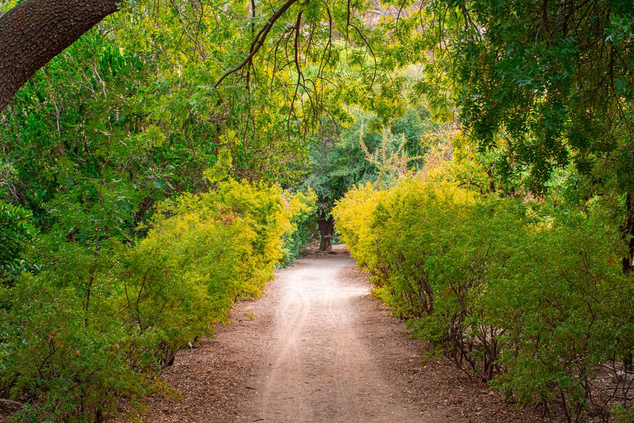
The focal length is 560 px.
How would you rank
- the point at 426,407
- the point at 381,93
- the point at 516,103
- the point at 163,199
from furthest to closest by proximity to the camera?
the point at 163,199, the point at 381,93, the point at 426,407, the point at 516,103

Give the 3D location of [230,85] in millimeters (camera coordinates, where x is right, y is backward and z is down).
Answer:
(-1145, -7418, -1668)

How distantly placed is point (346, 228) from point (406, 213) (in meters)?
13.3

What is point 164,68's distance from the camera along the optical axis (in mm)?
9758

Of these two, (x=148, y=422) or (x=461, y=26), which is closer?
(x=148, y=422)

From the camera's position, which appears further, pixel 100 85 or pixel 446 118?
pixel 100 85

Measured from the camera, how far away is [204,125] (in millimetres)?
10297

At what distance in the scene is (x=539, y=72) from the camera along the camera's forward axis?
340 centimetres

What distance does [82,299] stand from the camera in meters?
4.82

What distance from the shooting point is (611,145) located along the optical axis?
15.8 ft

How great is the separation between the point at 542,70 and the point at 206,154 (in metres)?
9.83

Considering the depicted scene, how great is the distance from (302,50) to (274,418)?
6.88 m

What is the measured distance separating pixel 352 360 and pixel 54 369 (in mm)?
6132

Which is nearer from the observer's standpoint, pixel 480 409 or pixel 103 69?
pixel 480 409

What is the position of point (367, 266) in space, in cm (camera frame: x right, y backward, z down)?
(162, -1803, 176)

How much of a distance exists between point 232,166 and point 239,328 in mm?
4129

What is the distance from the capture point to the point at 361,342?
11.4 metres

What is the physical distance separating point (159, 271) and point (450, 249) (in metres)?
3.79

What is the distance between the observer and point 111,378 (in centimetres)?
459

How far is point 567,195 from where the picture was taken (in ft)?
20.6

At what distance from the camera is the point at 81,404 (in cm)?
479

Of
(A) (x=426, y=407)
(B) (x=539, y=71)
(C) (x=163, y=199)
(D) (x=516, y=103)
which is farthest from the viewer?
(C) (x=163, y=199)

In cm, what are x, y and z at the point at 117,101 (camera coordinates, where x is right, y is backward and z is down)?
(-186, -523, -103)
